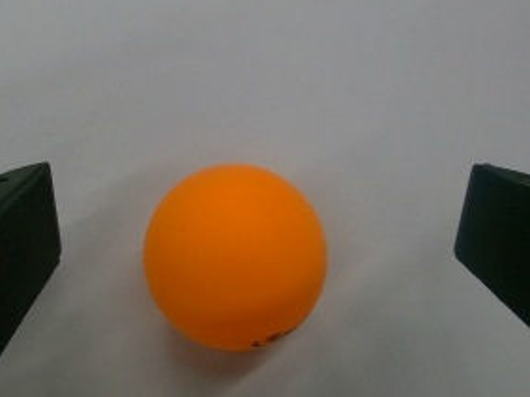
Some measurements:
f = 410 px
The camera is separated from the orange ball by 7.7 cm.
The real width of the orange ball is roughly 3.8 cm.
